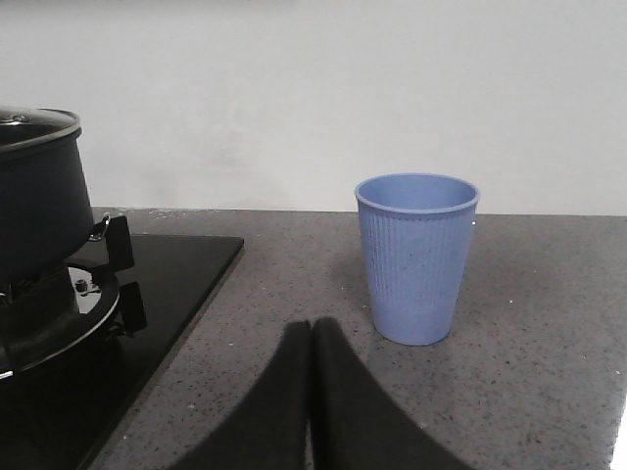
(1) Determine the physical width of the pale blue ribbed cup seen at (416, 215). Round it. Spell it out.
Solution: six centimetres
(2) Length of the pale blue ribbed cup seen at (416, 215)? Round it. Spell it out.
Solution: twelve centimetres
